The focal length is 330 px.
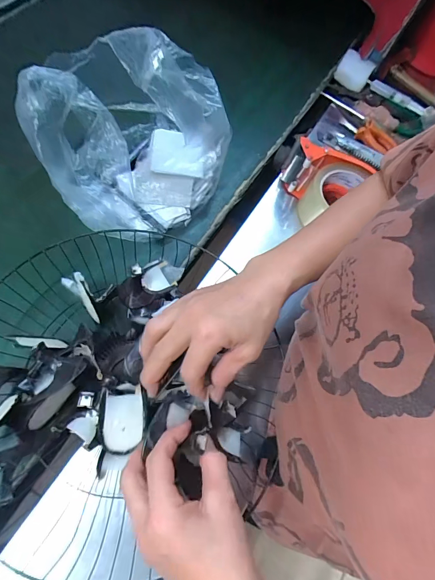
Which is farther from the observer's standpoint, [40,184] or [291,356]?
[40,184]

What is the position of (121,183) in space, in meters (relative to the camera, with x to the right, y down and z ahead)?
(-0.138, -0.154, 0.472)

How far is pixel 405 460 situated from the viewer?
0.502ft

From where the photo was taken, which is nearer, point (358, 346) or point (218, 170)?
point (358, 346)

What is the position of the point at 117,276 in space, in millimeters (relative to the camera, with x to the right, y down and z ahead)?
(-136, -19, 445)

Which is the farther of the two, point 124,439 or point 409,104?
point 409,104

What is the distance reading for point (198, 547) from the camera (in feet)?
0.740

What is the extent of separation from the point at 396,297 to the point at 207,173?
411mm

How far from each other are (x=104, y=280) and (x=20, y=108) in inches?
8.98

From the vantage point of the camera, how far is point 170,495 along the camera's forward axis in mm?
239

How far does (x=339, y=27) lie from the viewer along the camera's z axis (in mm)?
738

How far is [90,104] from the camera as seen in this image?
44.0cm

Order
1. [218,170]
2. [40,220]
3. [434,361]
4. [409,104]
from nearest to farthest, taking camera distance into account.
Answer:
[434,361], [40,220], [218,170], [409,104]

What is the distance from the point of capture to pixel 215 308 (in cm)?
27.7

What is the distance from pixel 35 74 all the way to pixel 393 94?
0.649 m

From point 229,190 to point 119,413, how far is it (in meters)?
0.402

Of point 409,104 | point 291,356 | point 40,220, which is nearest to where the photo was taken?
point 291,356

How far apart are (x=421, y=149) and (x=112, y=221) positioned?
371 mm

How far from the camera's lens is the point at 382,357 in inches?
7.07

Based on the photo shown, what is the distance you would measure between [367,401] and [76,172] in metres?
0.442

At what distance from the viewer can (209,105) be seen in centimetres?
43.1

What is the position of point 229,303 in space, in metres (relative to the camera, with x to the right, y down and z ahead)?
(0.011, 0.012, 0.281)

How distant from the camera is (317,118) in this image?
643mm
